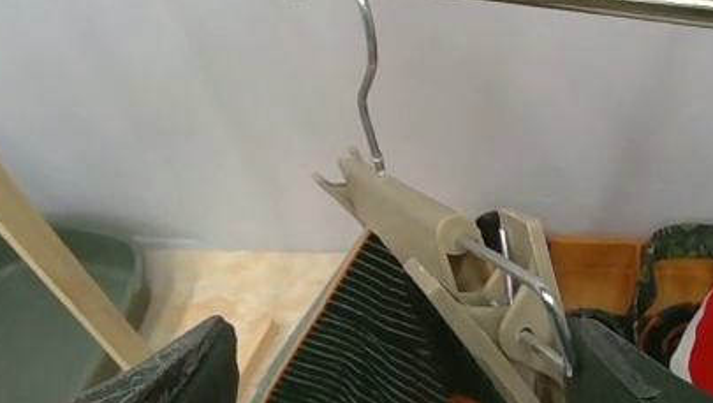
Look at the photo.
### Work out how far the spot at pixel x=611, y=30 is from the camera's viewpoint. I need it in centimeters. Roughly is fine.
59 centimeters

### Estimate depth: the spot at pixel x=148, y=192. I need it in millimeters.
869 millimeters

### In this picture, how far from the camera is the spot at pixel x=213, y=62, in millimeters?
701 millimeters

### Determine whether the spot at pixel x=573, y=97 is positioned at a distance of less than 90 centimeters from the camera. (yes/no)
yes

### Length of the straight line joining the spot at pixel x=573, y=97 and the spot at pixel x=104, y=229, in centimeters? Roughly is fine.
58 centimeters

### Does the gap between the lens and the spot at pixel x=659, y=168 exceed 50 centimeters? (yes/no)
yes

